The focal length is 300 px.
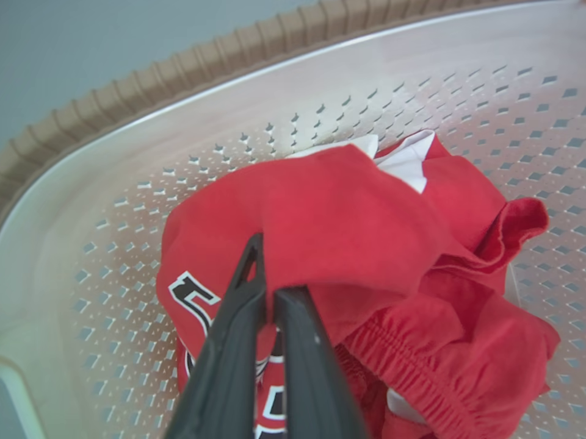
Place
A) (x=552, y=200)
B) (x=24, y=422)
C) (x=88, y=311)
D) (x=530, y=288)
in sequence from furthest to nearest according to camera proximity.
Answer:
1. (x=530, y=288)
2. (x=552, y=200)
3. (x=88, y=311)
4. (x=24, y=422)

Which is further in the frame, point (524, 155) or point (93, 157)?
point (524, 155)

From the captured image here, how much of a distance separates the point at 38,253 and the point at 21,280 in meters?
0.011

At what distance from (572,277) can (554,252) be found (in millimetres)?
16

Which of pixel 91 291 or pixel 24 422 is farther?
pixel 91 291

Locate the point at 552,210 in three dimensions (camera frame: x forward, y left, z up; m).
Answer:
(0.175, -0.147, 0.005)

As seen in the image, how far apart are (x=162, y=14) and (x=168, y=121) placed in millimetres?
168

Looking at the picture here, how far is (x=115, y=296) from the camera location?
0.147m

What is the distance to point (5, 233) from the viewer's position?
3.41 inches

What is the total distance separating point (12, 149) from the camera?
7.5 cm

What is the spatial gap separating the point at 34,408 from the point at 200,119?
4.99 inches

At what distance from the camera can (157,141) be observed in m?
0.110

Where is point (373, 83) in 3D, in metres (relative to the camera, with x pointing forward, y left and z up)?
(0.134, -0.035, 0.060)

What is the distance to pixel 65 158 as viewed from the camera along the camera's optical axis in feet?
0.296

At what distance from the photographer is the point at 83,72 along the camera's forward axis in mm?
205

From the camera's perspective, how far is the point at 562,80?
138 mm

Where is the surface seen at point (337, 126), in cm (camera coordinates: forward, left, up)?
(15.2, -2.2, 4.7)

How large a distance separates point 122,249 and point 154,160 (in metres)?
0.058

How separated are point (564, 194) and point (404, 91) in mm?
108

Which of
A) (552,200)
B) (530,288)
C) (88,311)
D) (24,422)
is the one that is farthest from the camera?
(530,288)

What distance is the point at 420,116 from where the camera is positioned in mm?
164

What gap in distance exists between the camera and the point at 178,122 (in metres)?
0.107

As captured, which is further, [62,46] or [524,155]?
[62,46]
